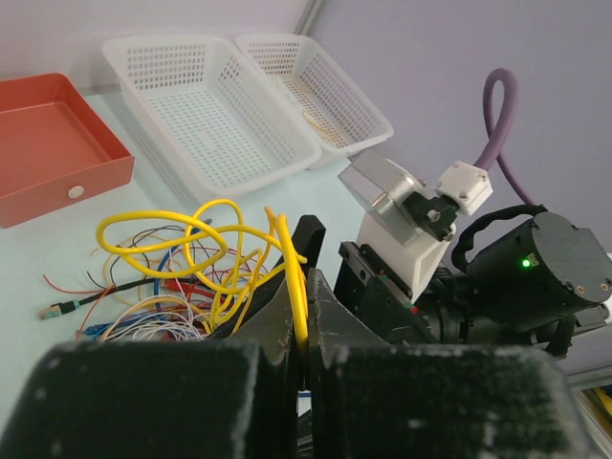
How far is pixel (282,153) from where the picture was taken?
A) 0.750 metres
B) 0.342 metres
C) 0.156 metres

A

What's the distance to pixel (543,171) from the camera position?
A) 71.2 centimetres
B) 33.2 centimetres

A

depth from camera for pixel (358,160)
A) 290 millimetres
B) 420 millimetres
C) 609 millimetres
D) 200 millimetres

D

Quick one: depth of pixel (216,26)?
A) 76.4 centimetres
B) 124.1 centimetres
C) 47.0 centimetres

A

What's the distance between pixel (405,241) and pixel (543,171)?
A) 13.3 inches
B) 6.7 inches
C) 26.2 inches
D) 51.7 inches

C

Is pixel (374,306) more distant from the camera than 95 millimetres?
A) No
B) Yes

B

